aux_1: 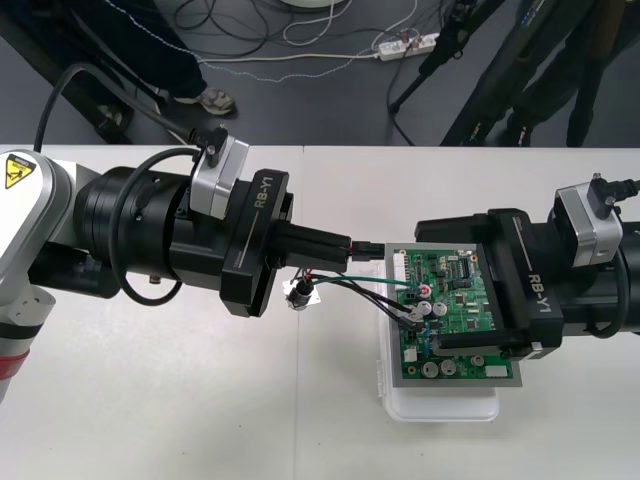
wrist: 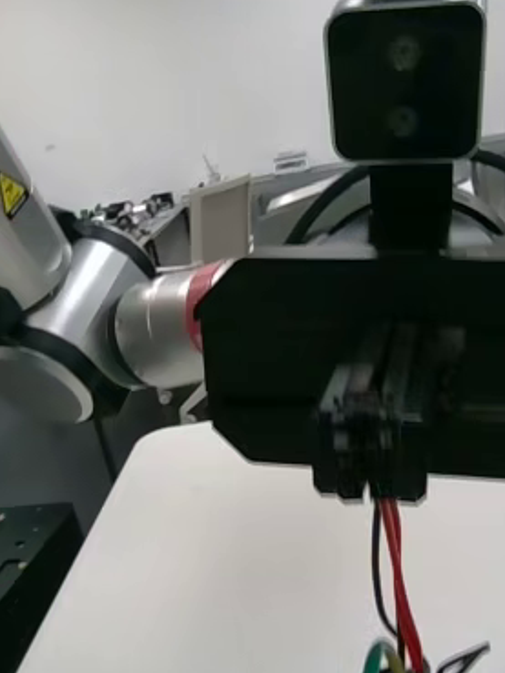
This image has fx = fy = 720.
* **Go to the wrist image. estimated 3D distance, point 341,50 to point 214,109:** 4.72m
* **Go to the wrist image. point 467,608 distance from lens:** 0.62m
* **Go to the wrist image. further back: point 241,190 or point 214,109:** Point 214,109
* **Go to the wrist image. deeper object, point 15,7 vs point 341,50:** Point 15,7
